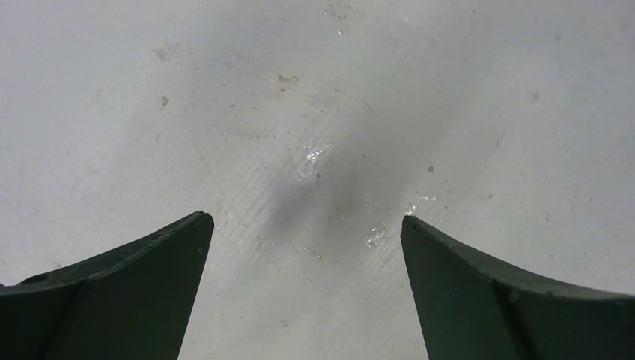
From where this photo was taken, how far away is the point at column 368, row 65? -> 24.3 centimeters
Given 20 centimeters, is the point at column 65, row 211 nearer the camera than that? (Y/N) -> N
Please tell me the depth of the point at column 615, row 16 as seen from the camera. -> 23.3 centimeters
